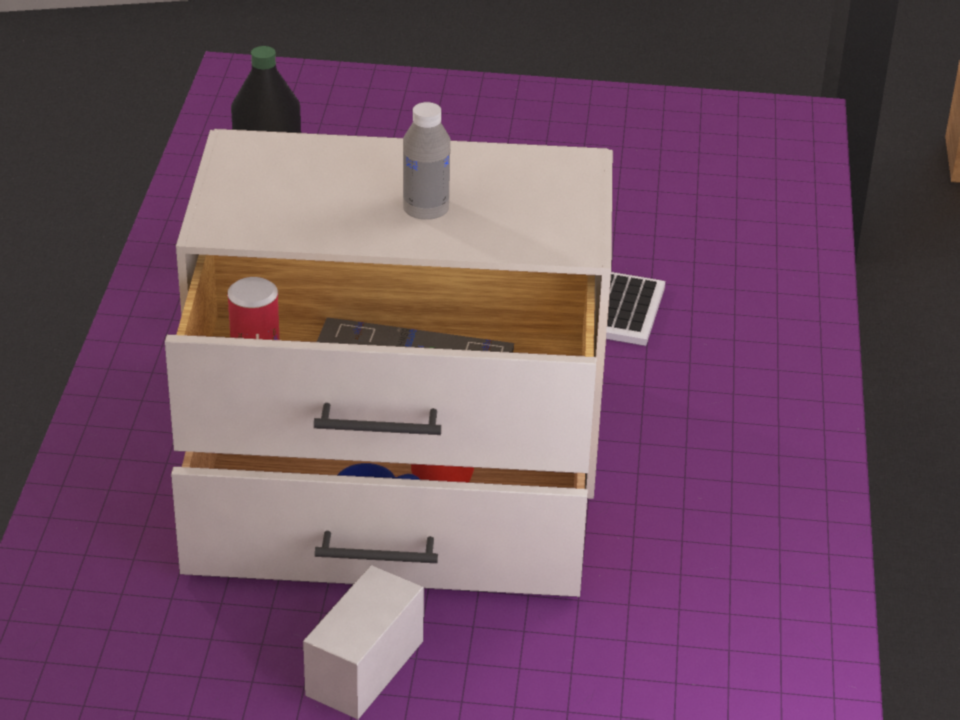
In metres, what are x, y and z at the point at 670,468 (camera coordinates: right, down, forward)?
(0.226, 0.129, 2.504)

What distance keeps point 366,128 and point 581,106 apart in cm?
32.6

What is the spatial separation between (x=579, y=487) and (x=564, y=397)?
5.72 inches

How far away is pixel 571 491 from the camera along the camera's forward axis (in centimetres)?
223.0

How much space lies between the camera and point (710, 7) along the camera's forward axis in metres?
4.690

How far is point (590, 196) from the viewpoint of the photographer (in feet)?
7.763

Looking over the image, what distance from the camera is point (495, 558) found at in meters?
2.287

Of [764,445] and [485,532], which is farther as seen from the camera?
[764,445]

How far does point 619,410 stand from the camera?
2588 mm

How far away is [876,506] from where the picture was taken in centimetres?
339.0

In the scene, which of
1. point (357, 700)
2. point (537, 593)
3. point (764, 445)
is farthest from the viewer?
point (764, 445)

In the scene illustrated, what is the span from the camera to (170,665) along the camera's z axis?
2.233 m

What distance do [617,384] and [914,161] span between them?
1.777m

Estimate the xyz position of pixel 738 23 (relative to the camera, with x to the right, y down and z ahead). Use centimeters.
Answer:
(56.7, -73.8, 463.6)

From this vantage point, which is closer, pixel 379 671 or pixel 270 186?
pixel 379 671

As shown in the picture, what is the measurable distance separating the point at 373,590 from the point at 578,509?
9.15 inches

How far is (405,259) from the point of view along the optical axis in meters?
2.265

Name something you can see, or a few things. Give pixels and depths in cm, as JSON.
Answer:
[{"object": "bottle", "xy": [426, 164], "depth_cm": 227.8}]
